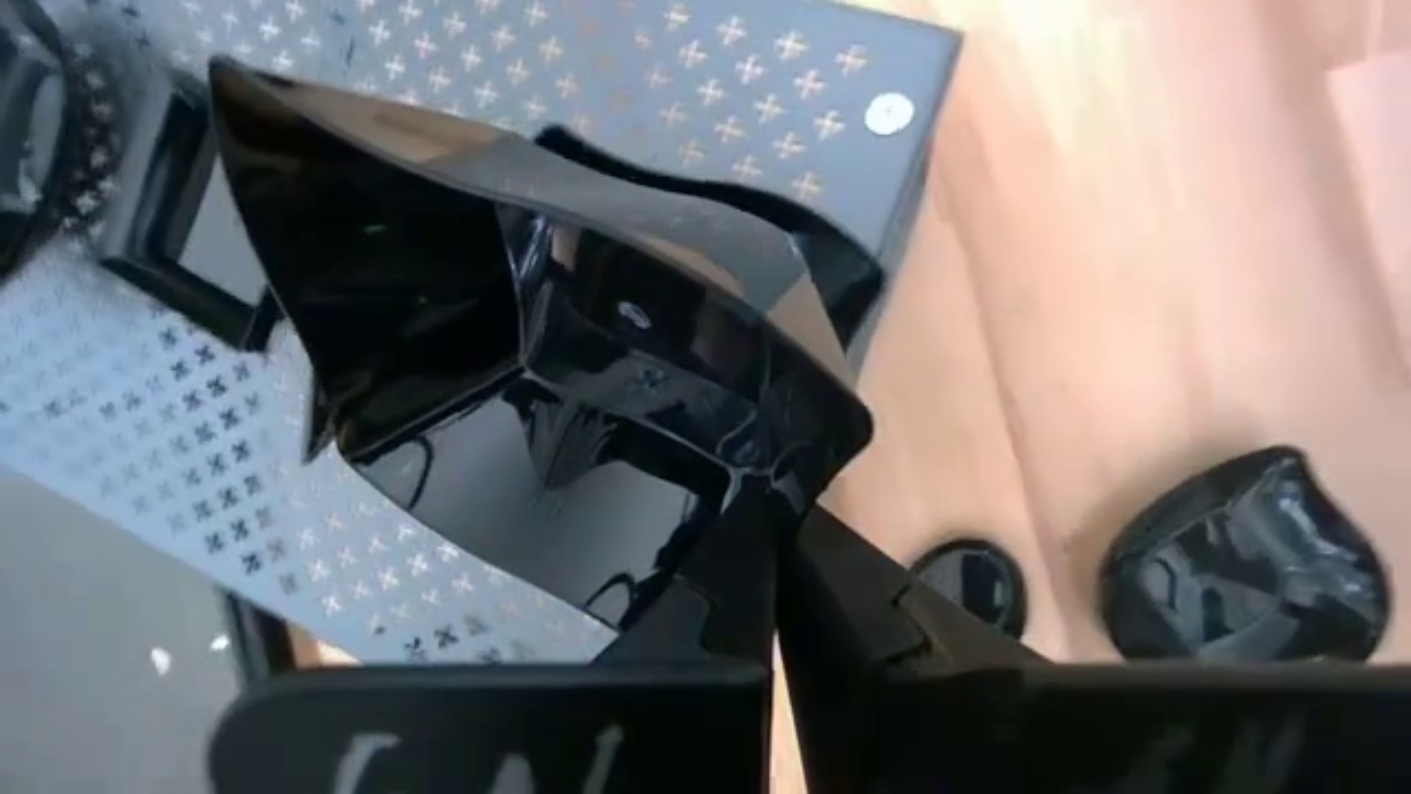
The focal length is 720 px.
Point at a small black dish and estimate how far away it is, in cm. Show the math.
Location: (966, 570)
Edges: (937, 549), (1026, 606)
Span in the image = √((1026 - 937)² + (606 - 549)²) = 106 px
Physical span ≈ 4.1 cm
Depth = focal length × physical span / span in the image = 720 × 4.1 / 106 = 27.8 cm
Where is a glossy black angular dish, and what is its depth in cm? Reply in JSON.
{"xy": [1242, 570], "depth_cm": 25.5}
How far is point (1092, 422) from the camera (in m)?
0.28
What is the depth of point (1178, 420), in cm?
27.7
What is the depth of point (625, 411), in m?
0.13
